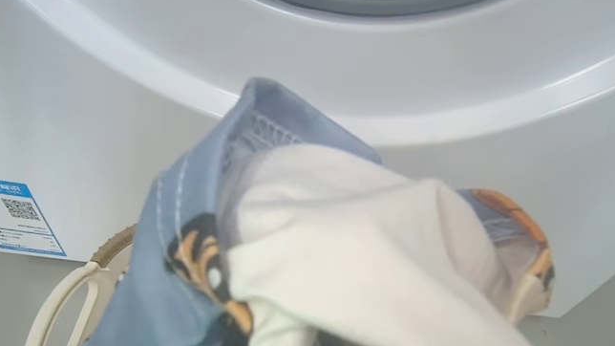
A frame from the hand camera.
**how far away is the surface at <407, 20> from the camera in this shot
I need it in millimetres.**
269 mm, roughly.

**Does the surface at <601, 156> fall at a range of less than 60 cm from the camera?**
yes

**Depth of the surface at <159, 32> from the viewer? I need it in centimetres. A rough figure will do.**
Close to 28 cm.

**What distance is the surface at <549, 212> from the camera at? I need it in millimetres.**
That's 349 mm.

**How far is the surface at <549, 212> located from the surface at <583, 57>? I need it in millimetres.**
124 mm or so.

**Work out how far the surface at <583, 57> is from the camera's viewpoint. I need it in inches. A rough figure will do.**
Around 11 in.

